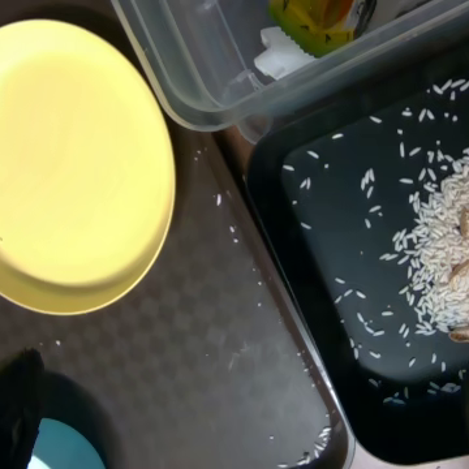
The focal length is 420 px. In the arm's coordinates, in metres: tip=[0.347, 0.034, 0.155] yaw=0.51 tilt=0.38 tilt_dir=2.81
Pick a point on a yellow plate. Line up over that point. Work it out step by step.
Yellow plate: at (51, 162)
Spot straight below the gripper: (320, 253)
Gap right in the picture ≈ -0.181 m
Gap up in the picture ≈ 0.053 m
Picture right, in the arm's axes = (cos(yaw), sin(yaw)) = (cos(0.51), sin(0.51)) = (0.873, 0.488)
Picture up, in the arm's axes = (-sin(yaw), cos(yaw)) = (-0.488, 0.873)
Move = gap right · picture right + gap up · picture up = -0.181 · (0.873, 0.488) + 0.053 · (-0.488, 0.873) = (-0.184, -0.042) m
New position = tip + move = (0.347, 0.034) + (-0.184, -0.042) = (0.163, -0.008) m
Length of the move = √((-0.184)² + (-0.042)²) = 0.189 m
Lined up to begin with (within 0.02 m)? 0.189 ≥ 0.02, so no
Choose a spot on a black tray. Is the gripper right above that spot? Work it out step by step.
Black tray: at (413, 434)
Spot straight below the gripper: (320, 253)
Gap right in the picture ≈ 0.058 m
Gap up in the picture ≈ -0.105 m
Picture right, in the arm's axes = (cos(yaw), sin(yaw)) = (cos(0.51), sin(0.51)) = (0.873, 0.488)
Picture up, in the arm's axes = (-sin(yaw), cos(yaw)) = (-0.488, 0.873)
Move = gap right · picture right + gap up · picture up = 0.058 · (0.873, 0.488) + (-0.105) · (-0.488, 0.873) = (0.102, -0.063) m
New position = tip + move = (0.347, 0.034) + (0.102, -0.063) = (0.449, -0.029) m
Length of the move = √(0.102² + (-0.063)²) = 0.120 m
Lined up (within 0.02 m)? 0.120 ≥ 0.02, so no
